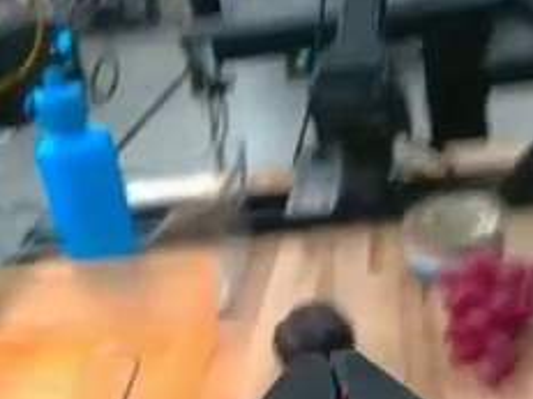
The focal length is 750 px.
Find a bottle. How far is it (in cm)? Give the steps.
Pixel: (79, 169)
Edges: (43, 178), (117, 160)
Size in pixels = sqrt((117 - 43)^2 + (178 - 160)^2) = 76 px
True size: about 7.0 cm
Distance from the camera = focal length * true size / size in pixels = 750 * 7.0 / 76 = 69.1 cm
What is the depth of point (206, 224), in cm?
66.2
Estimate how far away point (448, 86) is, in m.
1.031
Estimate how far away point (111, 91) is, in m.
5.016
